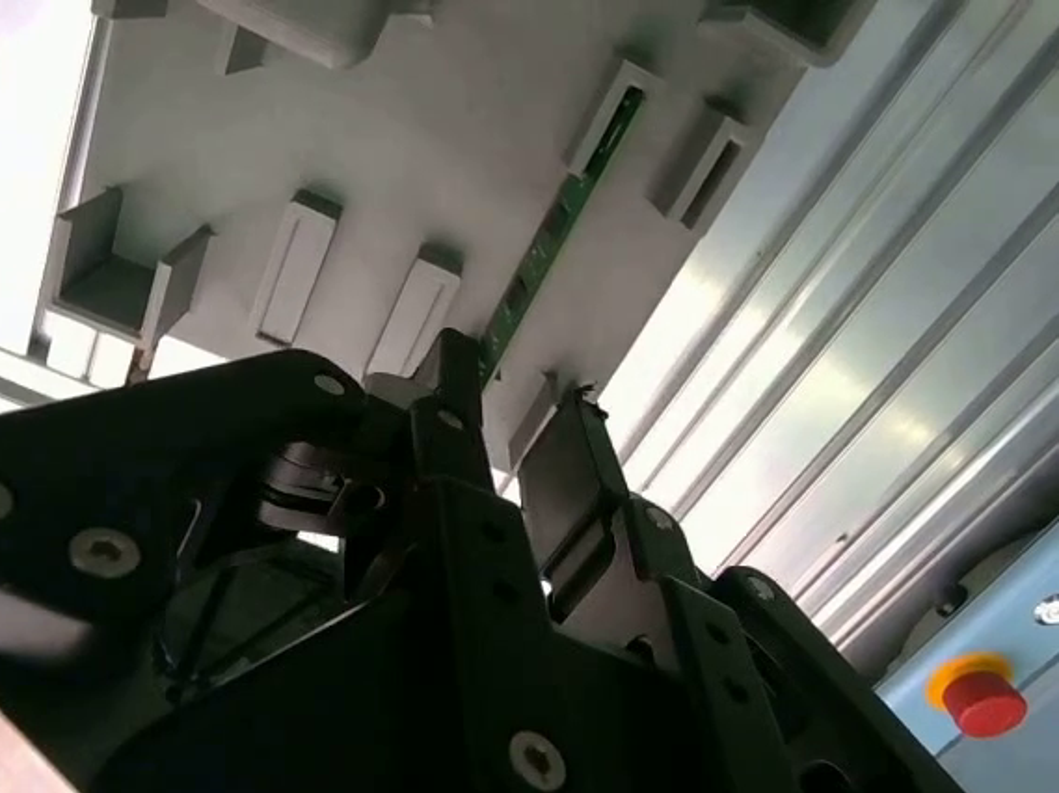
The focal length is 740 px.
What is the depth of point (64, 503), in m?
0.070
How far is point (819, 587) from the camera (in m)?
0.358
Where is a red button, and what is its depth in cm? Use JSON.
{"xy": [987, 706], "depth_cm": 31.1}
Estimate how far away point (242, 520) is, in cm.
10.1
